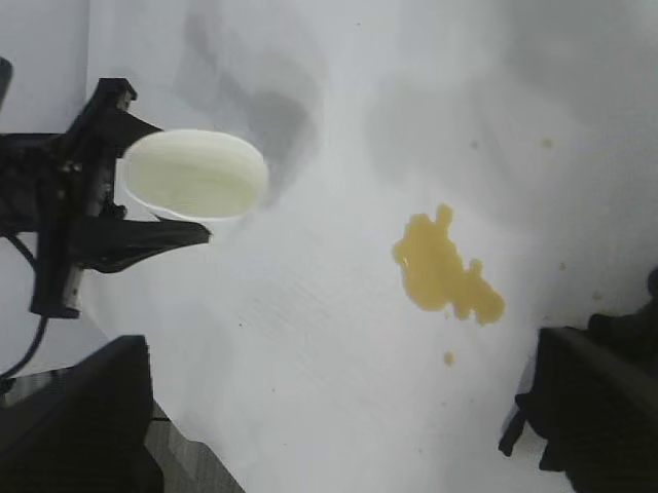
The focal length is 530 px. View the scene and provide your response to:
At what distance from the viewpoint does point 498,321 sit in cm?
28.7

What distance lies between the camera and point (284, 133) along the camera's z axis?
0.418 metres

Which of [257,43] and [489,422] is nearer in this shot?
[489,422]

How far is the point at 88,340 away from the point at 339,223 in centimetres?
71.0

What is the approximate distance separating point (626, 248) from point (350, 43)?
0.722 feet

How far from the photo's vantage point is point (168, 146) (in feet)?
1.017

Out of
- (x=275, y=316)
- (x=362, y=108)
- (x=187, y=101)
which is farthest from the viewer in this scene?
(x=187, y=101)

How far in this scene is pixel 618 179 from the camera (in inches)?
9.49

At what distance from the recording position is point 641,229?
23.5cm

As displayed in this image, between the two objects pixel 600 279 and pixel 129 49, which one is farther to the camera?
pixel 129 49

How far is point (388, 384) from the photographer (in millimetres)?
346

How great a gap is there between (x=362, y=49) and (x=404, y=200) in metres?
0.108

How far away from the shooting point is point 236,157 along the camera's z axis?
1.064ft

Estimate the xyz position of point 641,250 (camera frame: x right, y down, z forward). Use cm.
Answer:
(13.6, 0.7, 23.5)

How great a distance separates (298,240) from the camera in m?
0.408

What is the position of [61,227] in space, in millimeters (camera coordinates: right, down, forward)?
(-161, -4, 315)

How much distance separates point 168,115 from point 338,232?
0.286 metres

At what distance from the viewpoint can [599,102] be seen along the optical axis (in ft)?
0.808

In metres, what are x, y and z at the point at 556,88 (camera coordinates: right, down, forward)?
(0.110, -0.071, 0.260)

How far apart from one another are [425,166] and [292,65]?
15.3cm

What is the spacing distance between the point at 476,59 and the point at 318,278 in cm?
18.8

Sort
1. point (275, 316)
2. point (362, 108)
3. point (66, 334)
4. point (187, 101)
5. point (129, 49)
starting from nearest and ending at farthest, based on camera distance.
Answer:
point (362, 108), point (275, 316), point (187, 101), point (129, 49), point (66, 334)

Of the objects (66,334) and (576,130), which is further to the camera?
(66,334)
